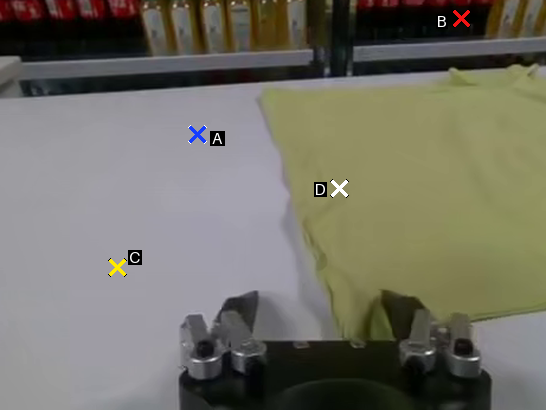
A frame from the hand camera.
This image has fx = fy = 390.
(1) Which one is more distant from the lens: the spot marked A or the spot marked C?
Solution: the spot marked A
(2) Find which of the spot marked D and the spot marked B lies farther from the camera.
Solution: the spot marked B
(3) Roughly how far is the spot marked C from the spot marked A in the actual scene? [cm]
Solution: 21.6 centimeters
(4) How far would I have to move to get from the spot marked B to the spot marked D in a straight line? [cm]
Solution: 103.3 centimeters
